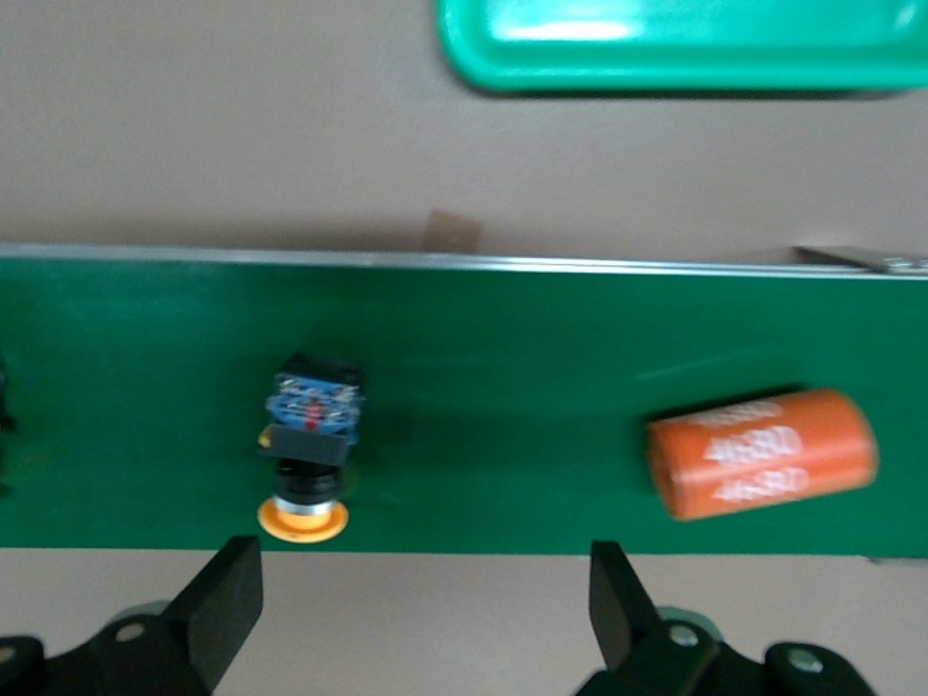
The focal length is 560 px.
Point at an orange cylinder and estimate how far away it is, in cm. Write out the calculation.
Location: (761, 453)
Edges: (652, 473), (871, 430)
Apparent size = sqrt((871 - 652)**2 + (473 - 430)**2) = 223 px
Actual size ~ 9.7 cm
Distance from the camera = focal length * actual size / apparent size = 560 * 9.7 / 223 = 24.4 cm
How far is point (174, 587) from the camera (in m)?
0.375
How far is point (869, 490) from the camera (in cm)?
28.5
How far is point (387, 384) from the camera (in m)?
0.257
